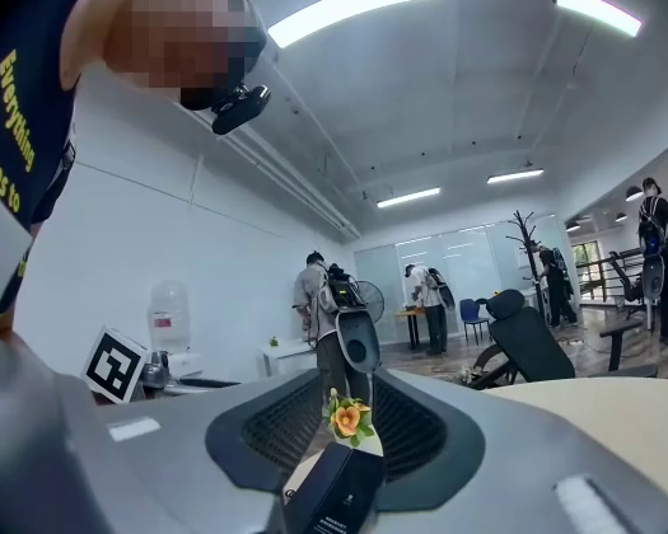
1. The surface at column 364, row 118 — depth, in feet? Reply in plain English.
The distance from the camera to the surface at column 364, row 118 is 8.4 feet.
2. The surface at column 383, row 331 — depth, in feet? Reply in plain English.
The distance from the camera to the surface at column 383, row 331 is 14.2 feet.
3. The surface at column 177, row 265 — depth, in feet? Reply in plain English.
The distance from the camera to the surface at column 177, row 265 is 4.6 feet.
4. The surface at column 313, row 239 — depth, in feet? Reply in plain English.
The distance from the camera to the surface at column 313, row 239 is 12.1 feet.
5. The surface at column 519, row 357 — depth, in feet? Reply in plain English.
The distance from the camera to the surface at column 519, row 357 is 1.8 feet.
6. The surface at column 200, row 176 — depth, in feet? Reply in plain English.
The distance from the camera to the surface at column 200, row 176 is 5.6 feet.
